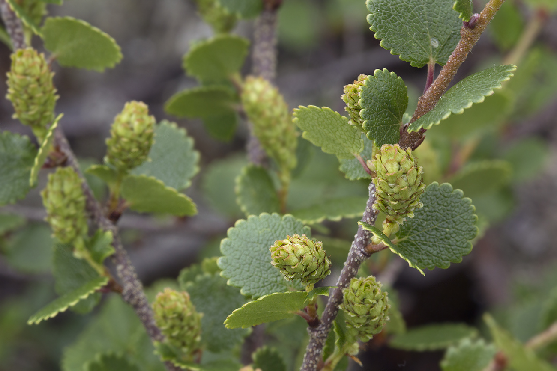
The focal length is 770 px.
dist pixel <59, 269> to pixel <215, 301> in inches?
1 inch
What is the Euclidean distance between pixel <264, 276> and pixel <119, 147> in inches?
1 inch
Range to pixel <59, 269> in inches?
4 inches
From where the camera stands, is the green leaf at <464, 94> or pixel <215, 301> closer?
The green leaf at <464, 94>
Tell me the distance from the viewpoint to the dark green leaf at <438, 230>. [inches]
4 inches
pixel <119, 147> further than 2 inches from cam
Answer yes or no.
Yes
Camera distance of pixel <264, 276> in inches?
4 inches
